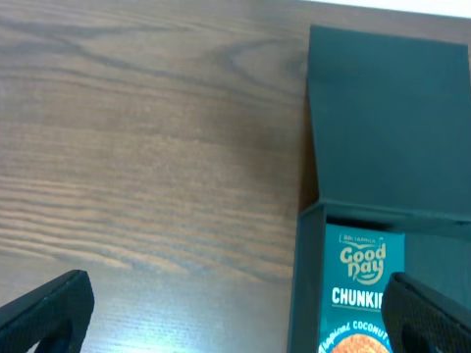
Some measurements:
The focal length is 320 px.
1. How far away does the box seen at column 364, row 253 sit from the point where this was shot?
About 28.7 centimetres.
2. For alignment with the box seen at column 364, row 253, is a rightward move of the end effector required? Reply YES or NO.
YES.
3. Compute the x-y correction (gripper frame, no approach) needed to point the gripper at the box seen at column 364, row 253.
Right: 11.7 centimetres, then down: 11.6 centimetres.
